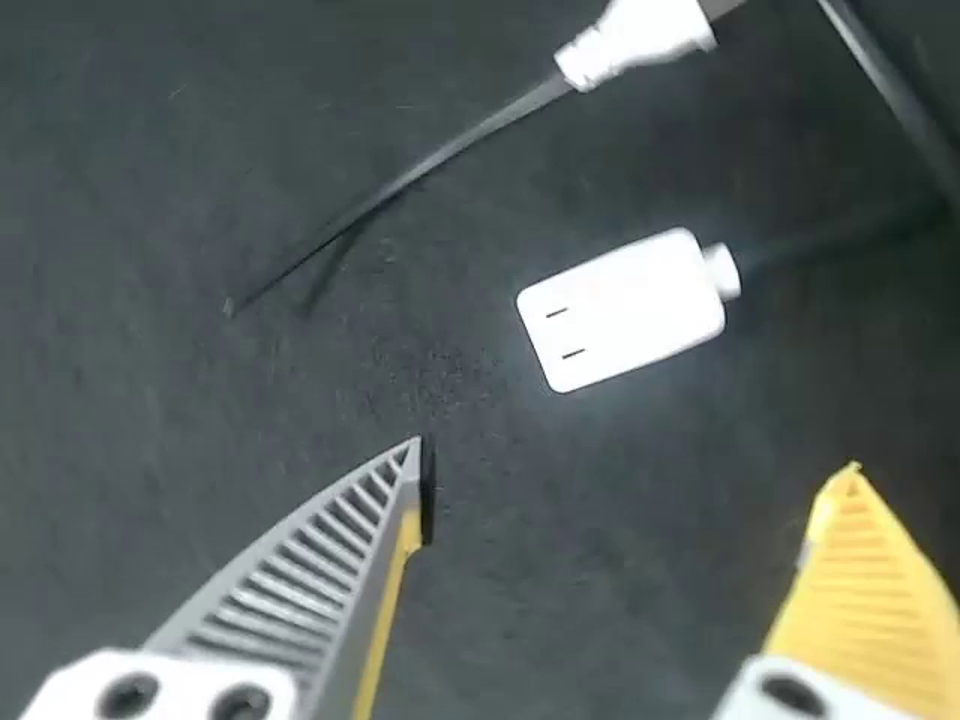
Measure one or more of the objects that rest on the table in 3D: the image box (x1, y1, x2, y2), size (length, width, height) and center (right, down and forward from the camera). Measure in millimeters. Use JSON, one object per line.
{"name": "white plug", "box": [516, 228, 741, 393], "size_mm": [54, 30, 23], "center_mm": [42, -14, 186]}

